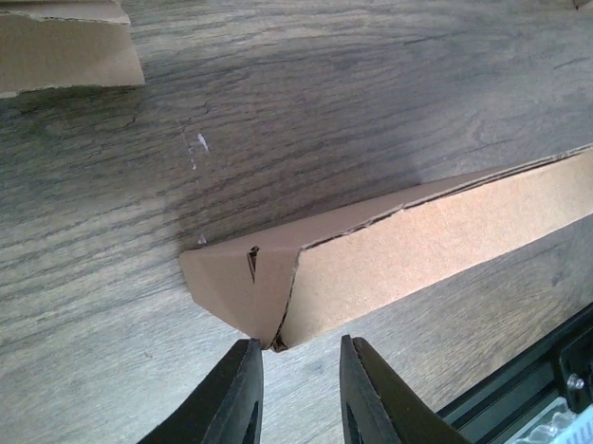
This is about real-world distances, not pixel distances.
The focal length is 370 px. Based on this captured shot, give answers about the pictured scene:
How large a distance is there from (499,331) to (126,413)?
0.311 meters

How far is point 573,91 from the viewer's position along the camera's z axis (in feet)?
1.282

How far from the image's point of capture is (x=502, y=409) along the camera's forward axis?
13.06 inches

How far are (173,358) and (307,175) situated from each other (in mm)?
150

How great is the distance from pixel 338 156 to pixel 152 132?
130 mm

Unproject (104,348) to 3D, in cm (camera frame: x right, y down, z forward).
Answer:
(-11.1, 7.3, 21.4)

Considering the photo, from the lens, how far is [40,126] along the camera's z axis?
206 millimetres

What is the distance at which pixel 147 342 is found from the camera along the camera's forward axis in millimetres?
223

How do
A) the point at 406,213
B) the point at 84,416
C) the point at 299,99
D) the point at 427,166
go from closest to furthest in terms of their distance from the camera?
the point at 406,213 → the point at 84,416 → the point at 299,99 → the point at 427,166

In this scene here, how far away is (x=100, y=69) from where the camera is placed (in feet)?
0.641

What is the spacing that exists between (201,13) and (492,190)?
0.211 meters

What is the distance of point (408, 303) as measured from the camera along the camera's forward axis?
29.8 centimetres

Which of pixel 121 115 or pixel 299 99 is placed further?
pixel 299 99

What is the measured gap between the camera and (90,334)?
21.2 cm

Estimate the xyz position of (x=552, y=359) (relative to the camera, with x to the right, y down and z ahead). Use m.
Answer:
(0.252, 0.134, 0.357)

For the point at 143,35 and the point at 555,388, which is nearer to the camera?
the point at 143,35

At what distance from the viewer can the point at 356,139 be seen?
28.5 centimetres

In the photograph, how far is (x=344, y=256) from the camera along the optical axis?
110 mm

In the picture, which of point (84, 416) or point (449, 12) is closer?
point (84, 416)

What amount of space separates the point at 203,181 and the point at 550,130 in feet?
1.161

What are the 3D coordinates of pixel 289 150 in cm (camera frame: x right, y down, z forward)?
(-0.5, -5.1, 26.3)

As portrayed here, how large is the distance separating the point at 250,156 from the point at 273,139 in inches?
0.83

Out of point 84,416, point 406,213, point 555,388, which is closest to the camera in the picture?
point 406,213
